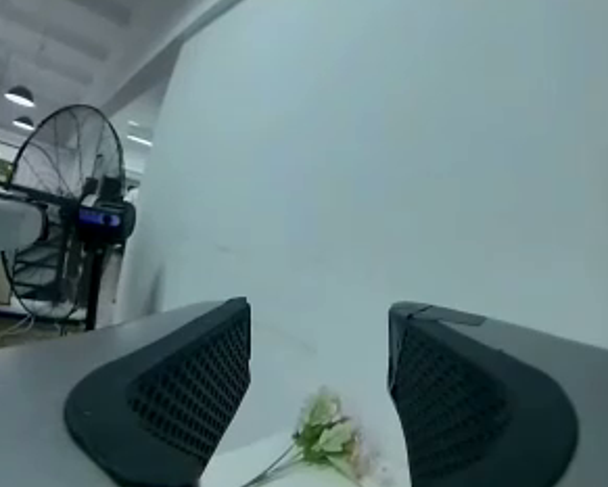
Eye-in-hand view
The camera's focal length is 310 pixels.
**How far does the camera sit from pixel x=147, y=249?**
52.8 in

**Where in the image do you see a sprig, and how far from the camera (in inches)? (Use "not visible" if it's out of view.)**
x=322, y=439, 19.4 in

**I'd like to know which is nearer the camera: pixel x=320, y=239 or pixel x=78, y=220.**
pixel x=320, y=239

